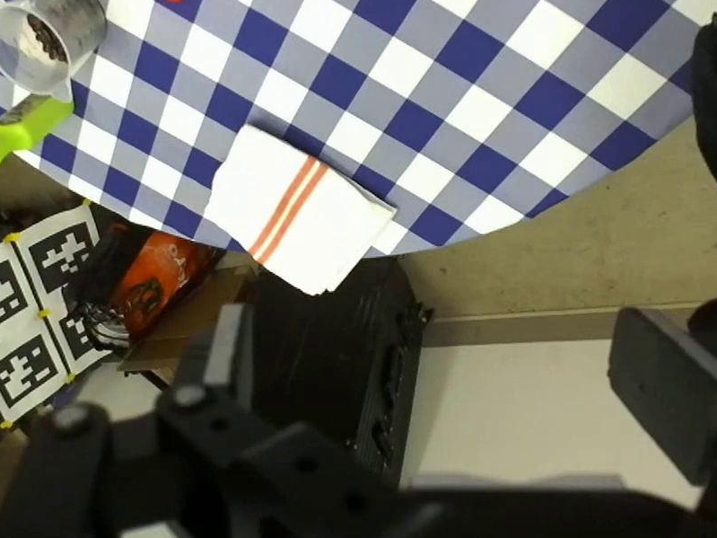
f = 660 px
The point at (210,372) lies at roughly 12.5 cm from the camera.
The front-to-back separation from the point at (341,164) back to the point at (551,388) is 92.6 cm.
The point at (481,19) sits 53.5 cm from the camera.
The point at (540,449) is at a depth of 148.1 cm.
